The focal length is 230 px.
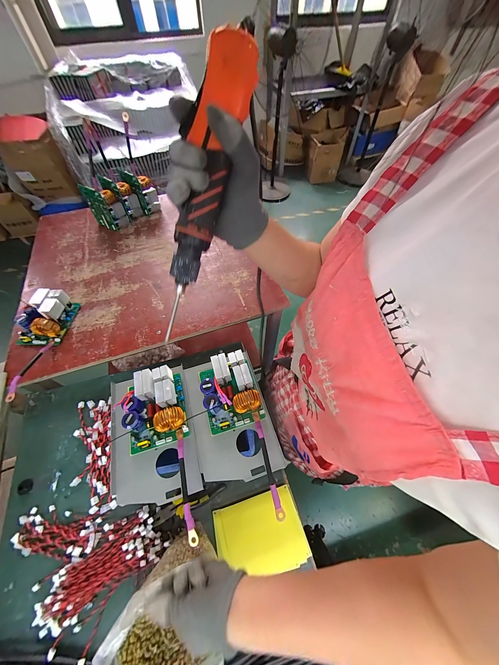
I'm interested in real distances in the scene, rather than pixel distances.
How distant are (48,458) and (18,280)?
191.8 centimetres

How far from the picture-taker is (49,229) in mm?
919

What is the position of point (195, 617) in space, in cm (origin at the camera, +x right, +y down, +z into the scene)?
(-6.1, 32.3, 26.4)

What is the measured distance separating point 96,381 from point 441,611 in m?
0.759

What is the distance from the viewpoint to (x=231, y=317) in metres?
0.694

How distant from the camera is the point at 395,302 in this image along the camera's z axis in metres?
0.198

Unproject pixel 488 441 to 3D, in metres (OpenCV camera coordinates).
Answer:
(0.140, 0.064, 0.137)

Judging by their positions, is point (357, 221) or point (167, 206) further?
point (167, 206)

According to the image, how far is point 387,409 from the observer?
189 mm

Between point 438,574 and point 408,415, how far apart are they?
0.195m

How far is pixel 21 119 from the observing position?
5.227ft

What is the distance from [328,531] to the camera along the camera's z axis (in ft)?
3.394

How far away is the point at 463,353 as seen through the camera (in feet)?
0.500

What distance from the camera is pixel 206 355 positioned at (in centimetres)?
70.5

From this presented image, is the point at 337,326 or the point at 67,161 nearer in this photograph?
the point at 337,326

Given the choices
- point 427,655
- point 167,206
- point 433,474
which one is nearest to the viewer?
point 433,474

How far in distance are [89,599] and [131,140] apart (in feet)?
7.397

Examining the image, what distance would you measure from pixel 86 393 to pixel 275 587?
2.050 feet

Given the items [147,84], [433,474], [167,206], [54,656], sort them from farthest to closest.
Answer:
[147,84]
[167,206]
[54,656]
[433,474]

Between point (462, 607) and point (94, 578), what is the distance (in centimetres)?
56.7

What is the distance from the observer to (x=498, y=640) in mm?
180

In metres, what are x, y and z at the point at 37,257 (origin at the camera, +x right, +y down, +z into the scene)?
(-0.728, -0.258, 0.801)

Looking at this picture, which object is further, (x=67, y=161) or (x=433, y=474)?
(x=67, y=161)
